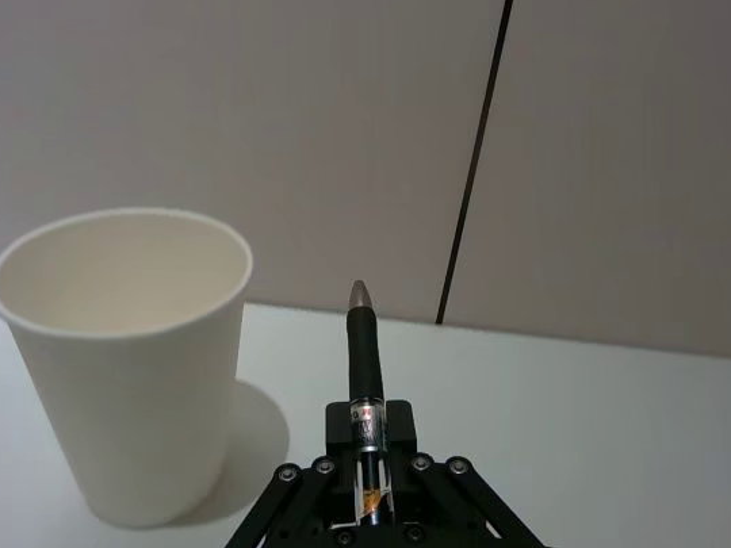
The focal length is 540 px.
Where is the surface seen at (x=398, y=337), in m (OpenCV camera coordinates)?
(0.022, 0.042, 0.360)

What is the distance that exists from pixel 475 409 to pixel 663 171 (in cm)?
17.7

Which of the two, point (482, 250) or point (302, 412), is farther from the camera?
point (482, 250)

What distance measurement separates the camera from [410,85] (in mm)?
292

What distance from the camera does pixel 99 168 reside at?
0.328 m

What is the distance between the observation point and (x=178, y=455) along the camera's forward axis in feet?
0.697

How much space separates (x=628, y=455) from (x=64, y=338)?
0.891ft

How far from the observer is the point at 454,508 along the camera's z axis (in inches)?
5.24

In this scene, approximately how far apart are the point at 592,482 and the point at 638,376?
0.095 m

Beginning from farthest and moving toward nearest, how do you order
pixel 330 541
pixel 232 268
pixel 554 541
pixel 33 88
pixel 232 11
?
pixel 33 88
pixel 232 11
pixel 554 541
pixel 232 268
pixel 330 541

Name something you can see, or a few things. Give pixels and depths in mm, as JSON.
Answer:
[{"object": "pen", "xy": [362, 345], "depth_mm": 173}, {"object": "cup", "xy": [130, 380], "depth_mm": 180}]

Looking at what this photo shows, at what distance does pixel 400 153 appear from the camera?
31.3 cm

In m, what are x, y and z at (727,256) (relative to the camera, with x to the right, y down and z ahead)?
(0.229, -0.011, 0.338)

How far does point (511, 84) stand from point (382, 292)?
0.155m

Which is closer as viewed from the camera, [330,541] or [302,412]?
[330,541]

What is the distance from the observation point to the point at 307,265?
1.176ft

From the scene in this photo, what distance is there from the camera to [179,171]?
0.326 m

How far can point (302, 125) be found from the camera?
307 millimetres
